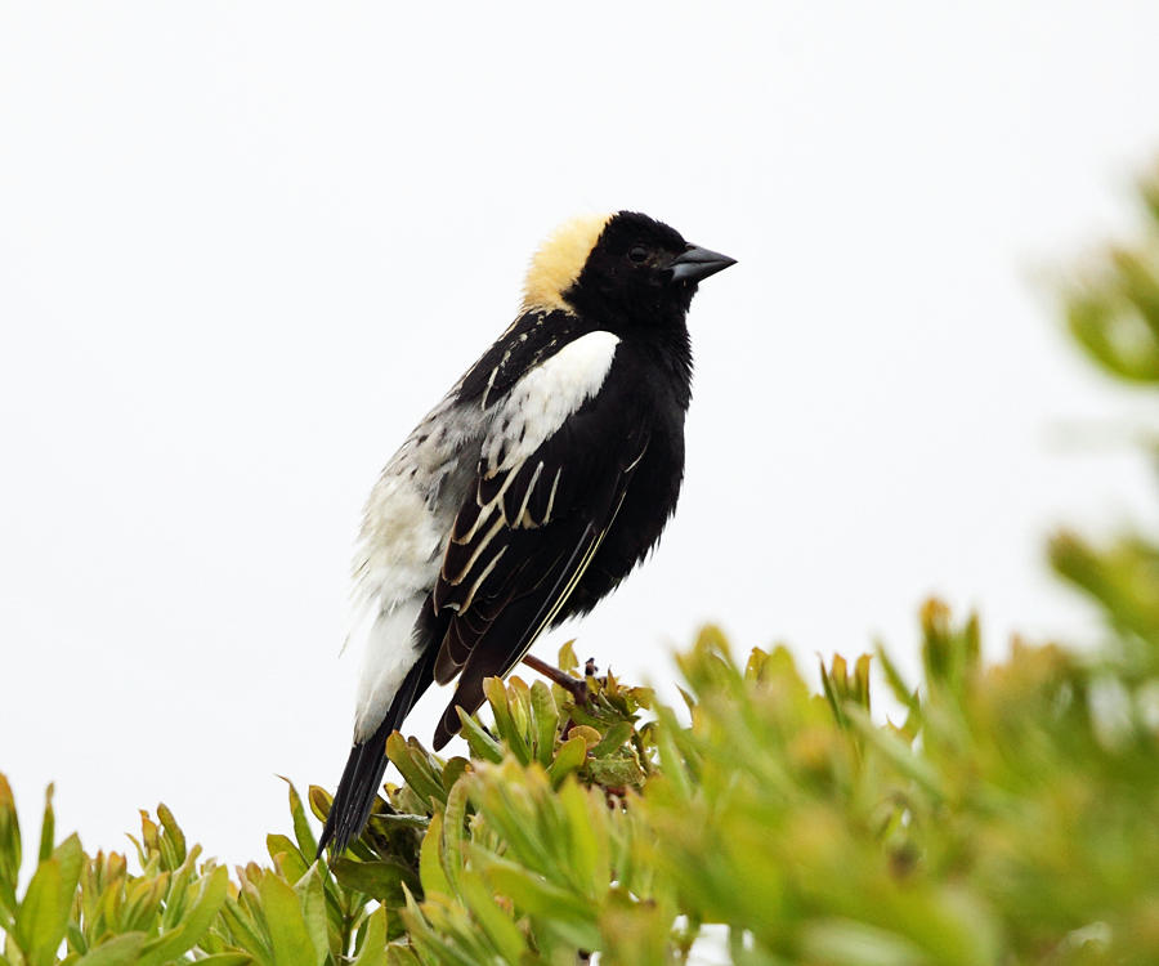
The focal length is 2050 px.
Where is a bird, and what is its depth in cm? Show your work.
Location: (524, 484)
Edges: (318, 850), (669, 227)
Apparent span = sqrt((669 - 318)^2 + (850 - 227)^2) = 715 px
Physical span ≈ 16.2 cm
Depth = focal length * physical span / apparent span = 2050 * 16.2 / 715 = 46.4 cm
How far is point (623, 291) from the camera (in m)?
0.512
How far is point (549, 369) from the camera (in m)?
0.471
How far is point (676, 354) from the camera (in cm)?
50.4
